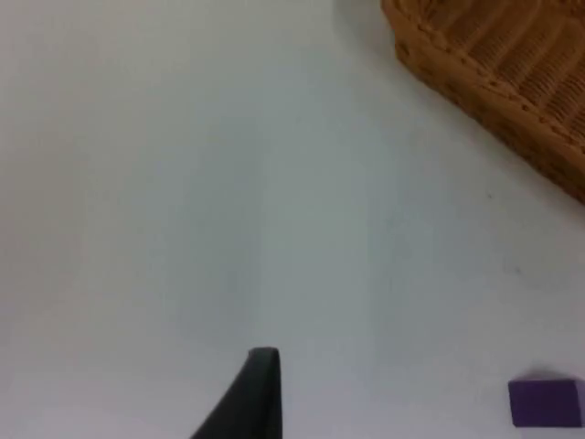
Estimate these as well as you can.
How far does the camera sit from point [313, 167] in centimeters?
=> 40.3 centimetres.
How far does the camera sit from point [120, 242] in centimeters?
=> 35.9 centimetres.
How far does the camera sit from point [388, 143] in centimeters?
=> 42.2 centimetres.
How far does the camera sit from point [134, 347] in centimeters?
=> 33.9 centimetres.
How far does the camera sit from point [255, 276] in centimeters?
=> 36.8 centimetres.
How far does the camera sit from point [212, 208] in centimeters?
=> 37.8 centimetres.
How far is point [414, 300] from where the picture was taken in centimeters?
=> 38.4 centimetres.
